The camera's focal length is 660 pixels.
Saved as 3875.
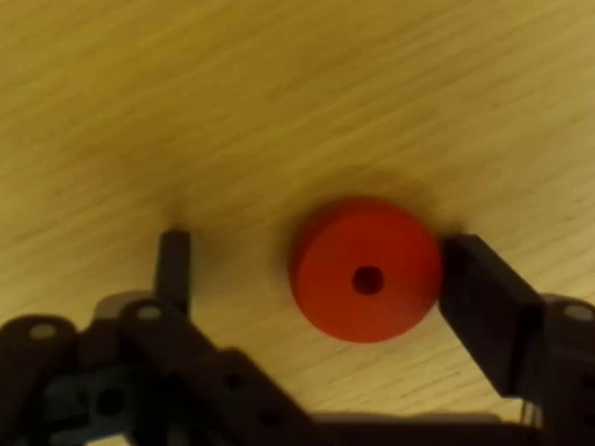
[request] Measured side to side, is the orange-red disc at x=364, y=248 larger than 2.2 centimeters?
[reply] Yes
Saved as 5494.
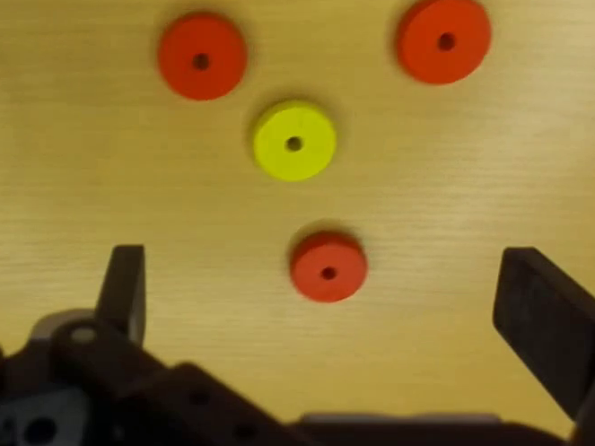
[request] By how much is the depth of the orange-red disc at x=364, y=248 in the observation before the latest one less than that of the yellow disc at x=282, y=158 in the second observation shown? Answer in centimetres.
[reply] 13.9 centimeters
